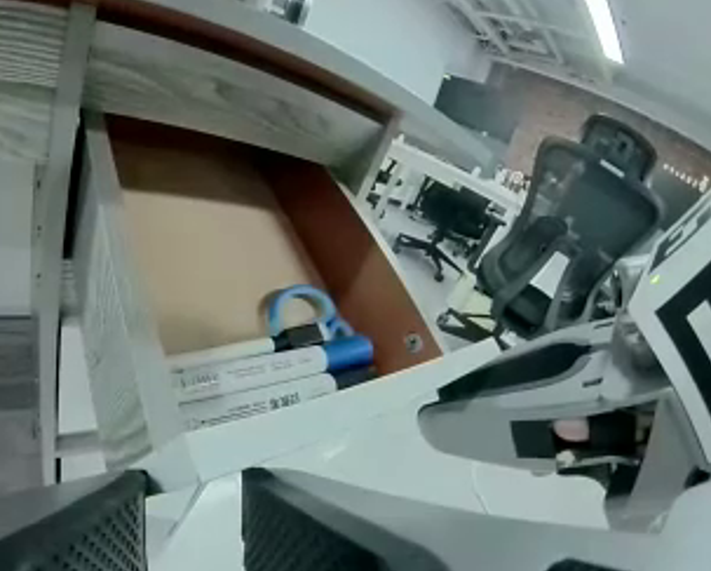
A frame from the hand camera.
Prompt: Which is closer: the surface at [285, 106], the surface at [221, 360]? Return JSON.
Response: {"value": "surface at [221, 360]"}

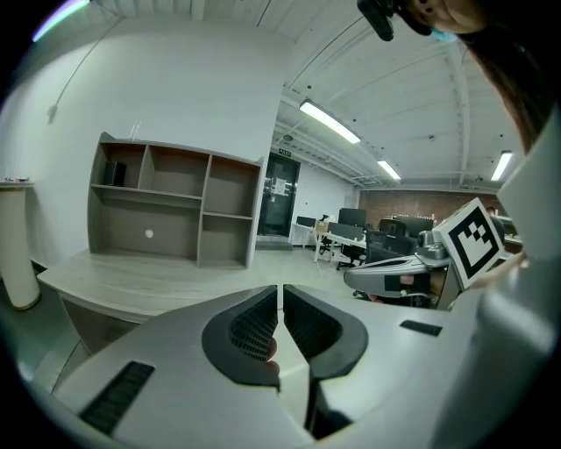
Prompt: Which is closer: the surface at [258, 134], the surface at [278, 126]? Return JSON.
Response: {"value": "surface at [258, 134]"}

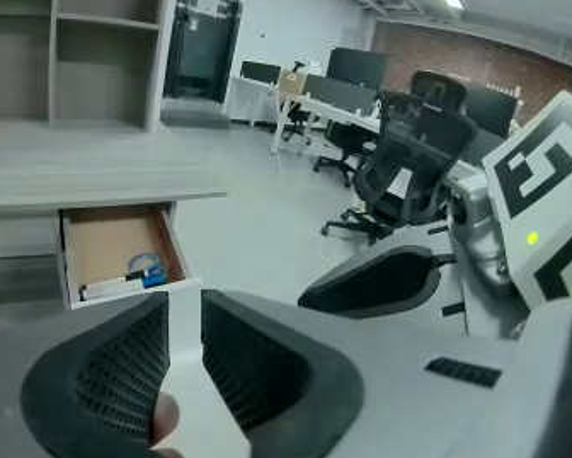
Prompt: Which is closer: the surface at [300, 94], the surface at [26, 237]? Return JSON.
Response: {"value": "surface at [26, 237]"}

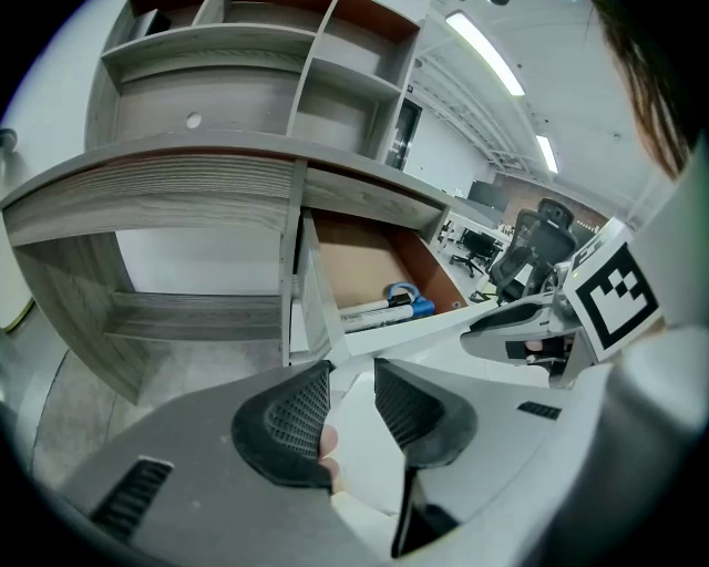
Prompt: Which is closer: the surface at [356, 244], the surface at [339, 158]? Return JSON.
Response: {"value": "surface at [339, 158]"}

